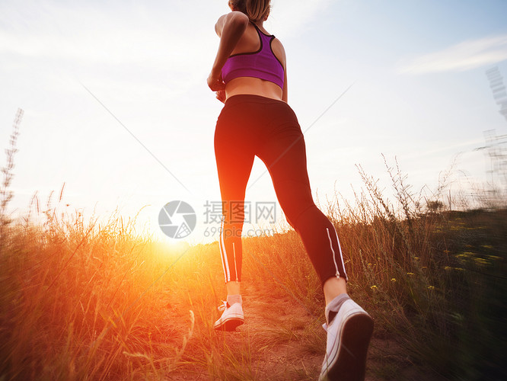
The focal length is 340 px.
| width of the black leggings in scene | 32.8cm |
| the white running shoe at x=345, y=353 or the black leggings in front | the white running shoe |
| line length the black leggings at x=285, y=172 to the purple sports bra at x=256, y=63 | 49.4cm |
